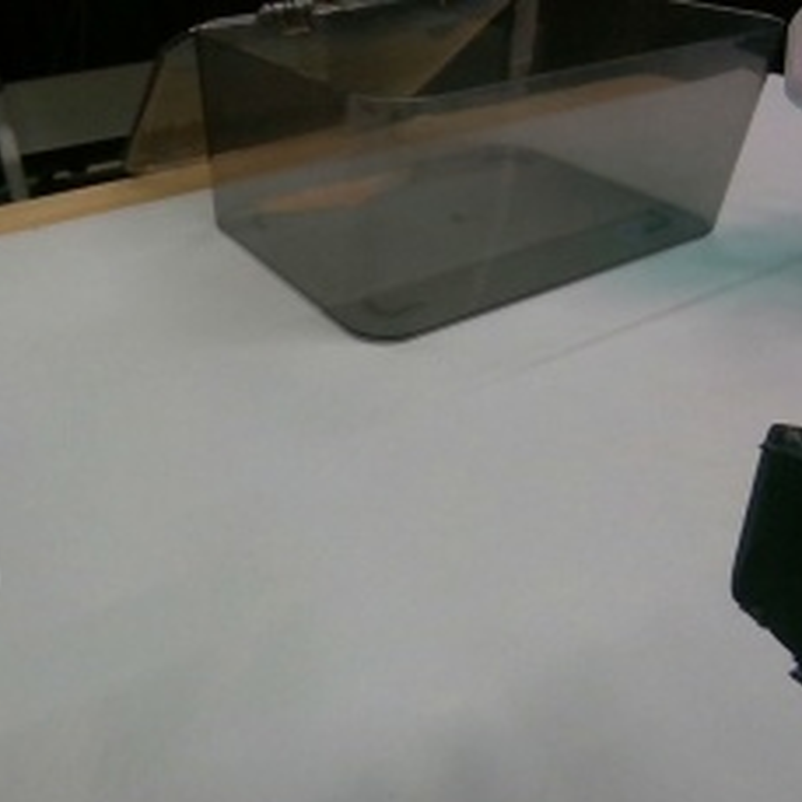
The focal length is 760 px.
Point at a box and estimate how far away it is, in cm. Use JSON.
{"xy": [478, 148], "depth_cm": 28.4}
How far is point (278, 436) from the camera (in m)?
0.275
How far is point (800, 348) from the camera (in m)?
0.309
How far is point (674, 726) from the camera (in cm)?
18.2
